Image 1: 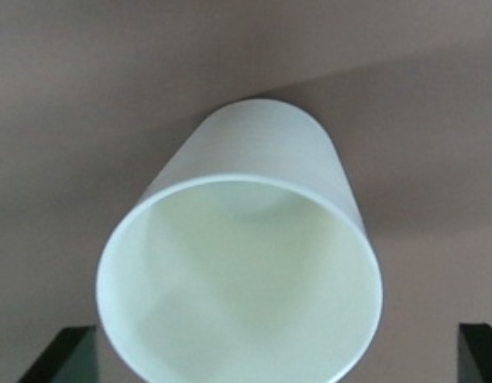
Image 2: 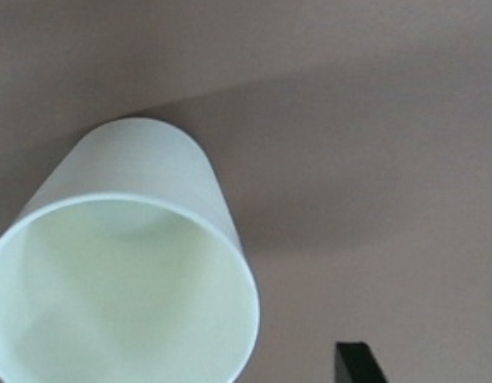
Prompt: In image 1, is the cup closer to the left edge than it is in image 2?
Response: no

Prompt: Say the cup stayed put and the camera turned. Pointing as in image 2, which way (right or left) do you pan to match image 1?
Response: left

